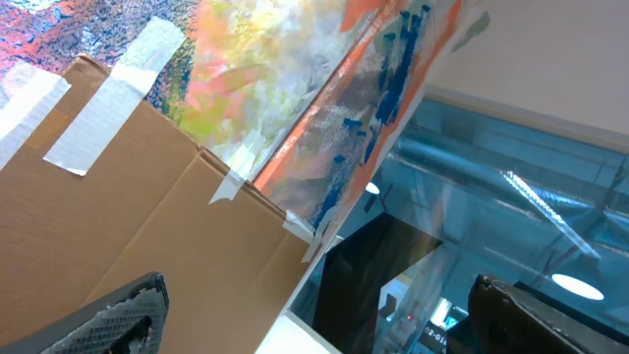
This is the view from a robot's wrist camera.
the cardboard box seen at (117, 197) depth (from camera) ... 46.2 cm.
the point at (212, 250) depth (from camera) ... 64.7 cm.
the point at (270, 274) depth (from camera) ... 85.1 cm.
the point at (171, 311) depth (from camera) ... 61.8 cm.
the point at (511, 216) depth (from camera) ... 97.1 cm.
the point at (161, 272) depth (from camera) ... 56.4 cm.
